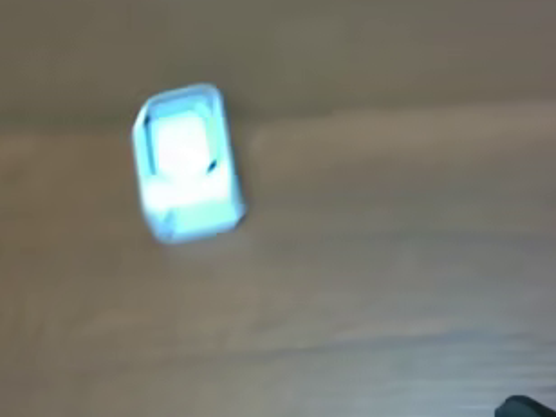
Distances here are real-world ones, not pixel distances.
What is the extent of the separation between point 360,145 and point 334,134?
32 millimetres

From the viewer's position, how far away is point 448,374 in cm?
48.2

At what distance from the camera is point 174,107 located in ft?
1.912

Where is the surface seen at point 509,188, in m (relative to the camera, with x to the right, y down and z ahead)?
(0.211, -0.018, 0.565)

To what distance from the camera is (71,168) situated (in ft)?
2.272

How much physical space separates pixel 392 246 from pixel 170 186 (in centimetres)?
21.6

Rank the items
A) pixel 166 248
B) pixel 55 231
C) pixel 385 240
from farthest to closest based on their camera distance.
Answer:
pixel 55 231 → pixel 166 248 → pixel 385 240

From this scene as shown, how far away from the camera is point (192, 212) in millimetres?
562

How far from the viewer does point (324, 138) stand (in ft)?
2.108

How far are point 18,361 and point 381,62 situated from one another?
469 millimetres

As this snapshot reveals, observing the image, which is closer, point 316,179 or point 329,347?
point 329,347

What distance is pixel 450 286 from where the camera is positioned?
1.714 feet

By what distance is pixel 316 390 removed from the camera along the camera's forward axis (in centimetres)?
49.2

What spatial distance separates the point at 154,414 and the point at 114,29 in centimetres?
38.6

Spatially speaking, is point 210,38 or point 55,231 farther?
point 55,231

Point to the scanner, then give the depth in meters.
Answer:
(186,159), 0.566 meters

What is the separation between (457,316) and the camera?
1.662 feet

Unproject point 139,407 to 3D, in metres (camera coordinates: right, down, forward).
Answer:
(-0.123, 0.177, 0.510)
